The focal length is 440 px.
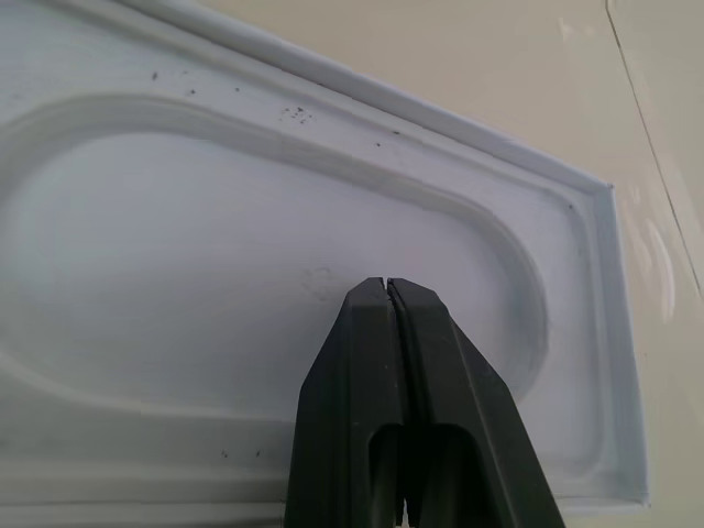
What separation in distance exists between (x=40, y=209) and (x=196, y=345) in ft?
0.123

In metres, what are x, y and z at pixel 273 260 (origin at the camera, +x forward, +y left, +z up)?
(0.094, 0.016, 0.001)

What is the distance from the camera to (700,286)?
0.188 m

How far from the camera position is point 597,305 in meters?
0.132

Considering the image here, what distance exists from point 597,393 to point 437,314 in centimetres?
7.9

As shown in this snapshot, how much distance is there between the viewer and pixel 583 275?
0.132 m

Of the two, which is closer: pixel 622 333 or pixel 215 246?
pixel 215 246

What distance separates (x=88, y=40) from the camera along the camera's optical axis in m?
0.085

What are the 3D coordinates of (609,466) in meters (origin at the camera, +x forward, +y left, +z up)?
(0.117, -0.072, -0.055)

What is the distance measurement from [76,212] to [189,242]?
0.021 metres

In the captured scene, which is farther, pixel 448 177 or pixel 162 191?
pixel 448 177

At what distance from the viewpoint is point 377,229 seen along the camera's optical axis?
10.7 centimetres

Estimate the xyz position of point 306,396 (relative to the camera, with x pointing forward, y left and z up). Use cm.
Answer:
(6.6, 0.6, -2.0)

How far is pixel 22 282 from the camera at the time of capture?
0.246 feet

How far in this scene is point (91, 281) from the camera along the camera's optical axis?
7.9 cm

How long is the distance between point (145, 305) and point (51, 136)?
0.036m

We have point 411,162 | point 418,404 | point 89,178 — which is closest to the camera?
point 418,404

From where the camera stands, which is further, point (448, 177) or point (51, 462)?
point (448, 177)

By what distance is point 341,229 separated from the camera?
10.2cm

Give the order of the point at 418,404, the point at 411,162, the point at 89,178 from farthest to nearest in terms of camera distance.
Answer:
the point at 411,162 → the point at 89,178 → the point at 418,404

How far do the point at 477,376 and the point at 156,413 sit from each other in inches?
2.20

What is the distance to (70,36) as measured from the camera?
0.277 feet
